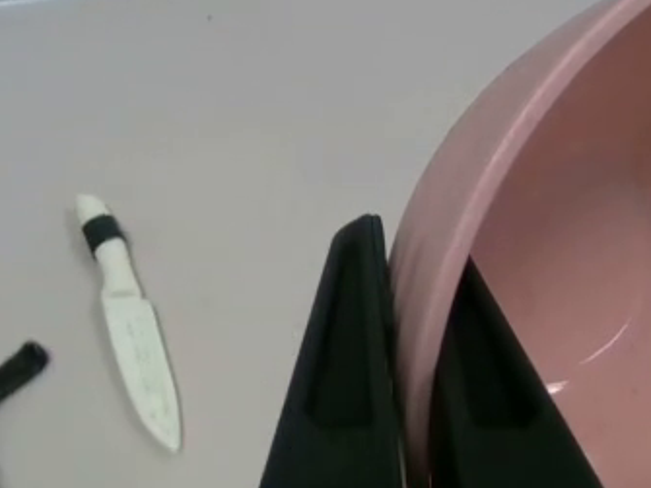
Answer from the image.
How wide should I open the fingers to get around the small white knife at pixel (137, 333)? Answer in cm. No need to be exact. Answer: 3
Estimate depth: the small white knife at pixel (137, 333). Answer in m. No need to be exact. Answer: 0.36
